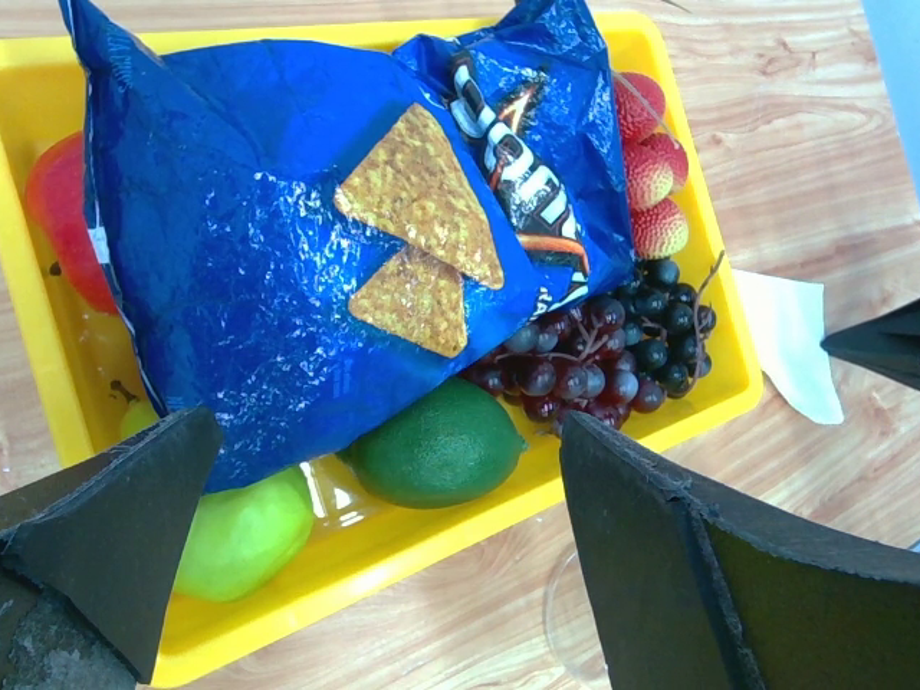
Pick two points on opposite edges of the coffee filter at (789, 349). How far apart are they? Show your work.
Real size ≈ 10.7 cm
Edges: (778, 278), (800, 412)
Apparent size = √((800 - 778)² + (412 - 278)²) = 136 px
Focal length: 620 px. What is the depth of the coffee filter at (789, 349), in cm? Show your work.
Distance = focal length × real size / apparent size = 620 × 10.7 / 136 = 48.8 cm
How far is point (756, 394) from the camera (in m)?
0.370
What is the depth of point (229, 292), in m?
0.198
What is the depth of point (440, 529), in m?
0.279
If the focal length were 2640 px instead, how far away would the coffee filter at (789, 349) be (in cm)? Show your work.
Distance = focal length × real size / apparent size = 2640 × 10.7 / 136 = 207.7 cm
